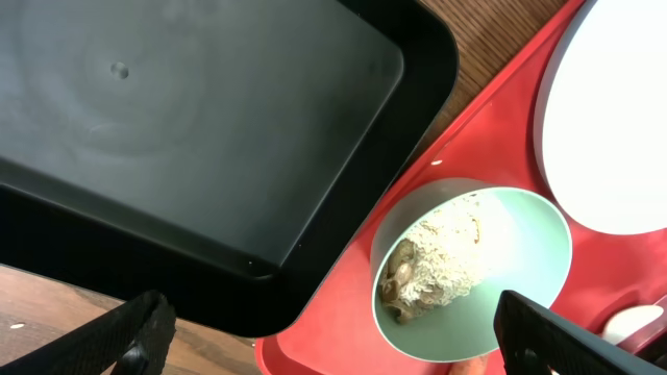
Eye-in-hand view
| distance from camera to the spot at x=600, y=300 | 11 inches. |
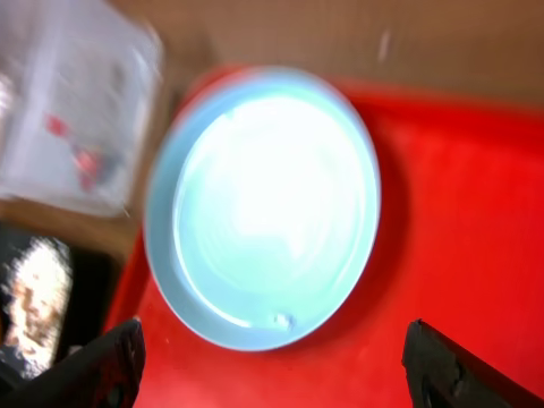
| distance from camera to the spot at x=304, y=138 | 10 inches. |
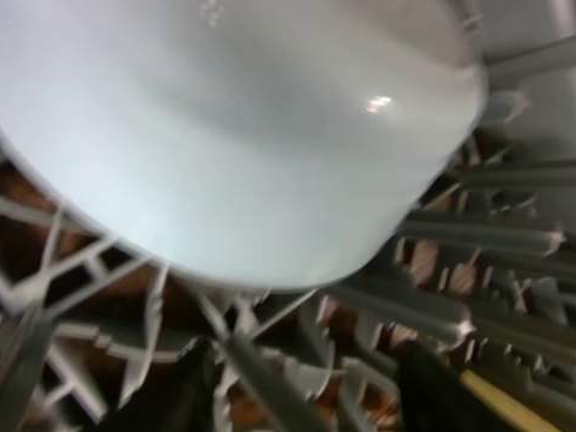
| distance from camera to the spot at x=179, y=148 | 3 inches. |
